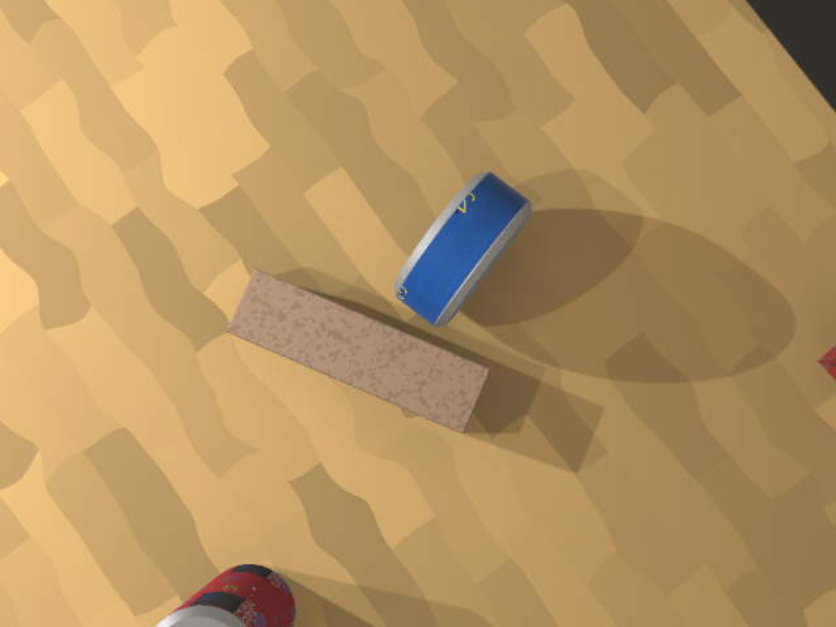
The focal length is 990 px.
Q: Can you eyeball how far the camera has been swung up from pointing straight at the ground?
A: 6°.
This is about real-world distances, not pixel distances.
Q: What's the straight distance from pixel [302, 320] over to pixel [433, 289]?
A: 8 centimeters.
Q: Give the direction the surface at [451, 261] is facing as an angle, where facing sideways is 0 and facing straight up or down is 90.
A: 70°.
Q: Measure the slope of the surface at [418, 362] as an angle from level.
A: 0°.
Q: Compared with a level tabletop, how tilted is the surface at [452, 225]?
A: 1°.
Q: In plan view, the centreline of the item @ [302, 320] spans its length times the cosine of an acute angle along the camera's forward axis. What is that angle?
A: 69°.
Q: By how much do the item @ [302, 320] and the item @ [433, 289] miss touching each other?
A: 1 centimeter.
